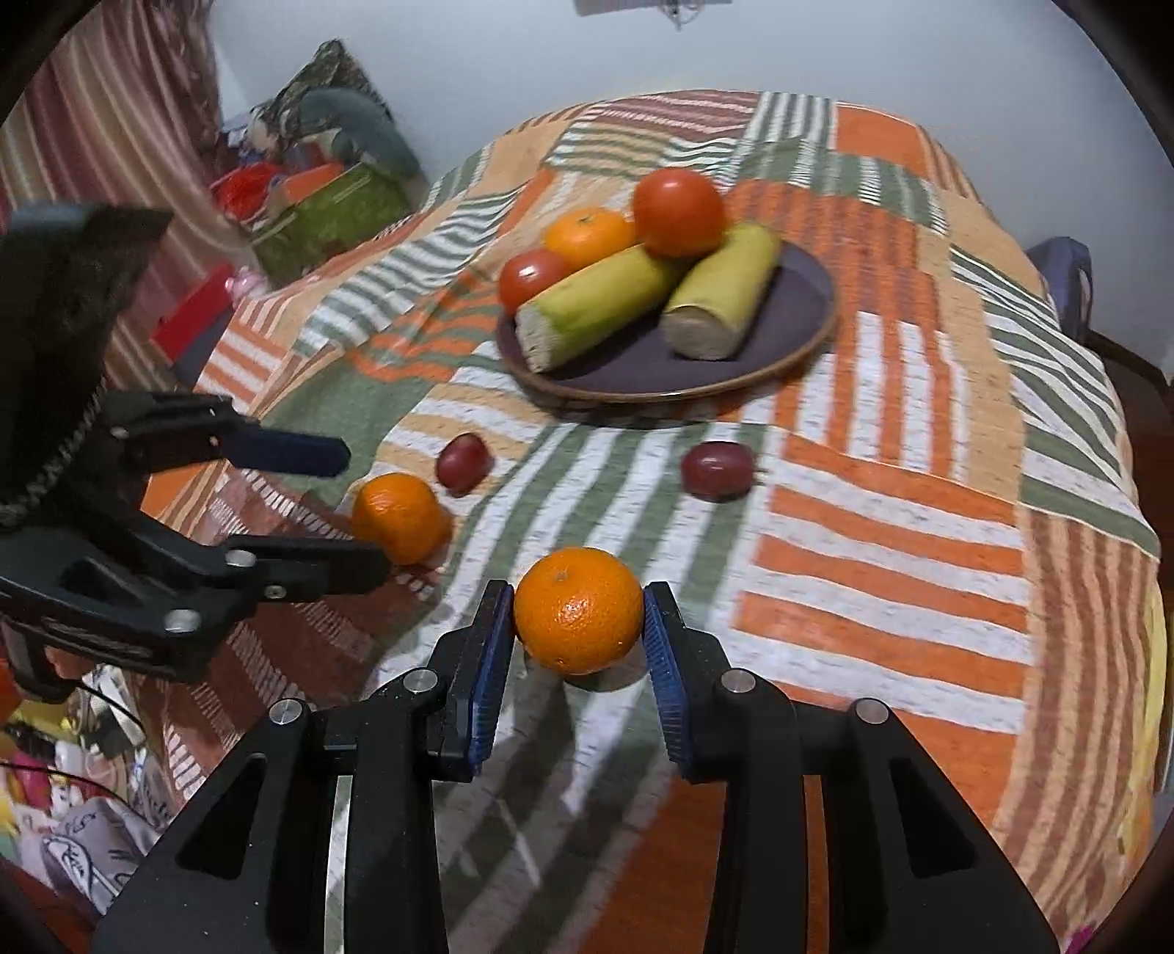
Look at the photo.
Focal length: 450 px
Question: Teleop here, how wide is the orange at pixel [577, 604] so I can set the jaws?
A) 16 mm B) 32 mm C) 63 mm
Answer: B) 32 mm

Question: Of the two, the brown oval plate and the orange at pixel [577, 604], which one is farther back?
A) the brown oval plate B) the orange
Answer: A) the brown oval plate

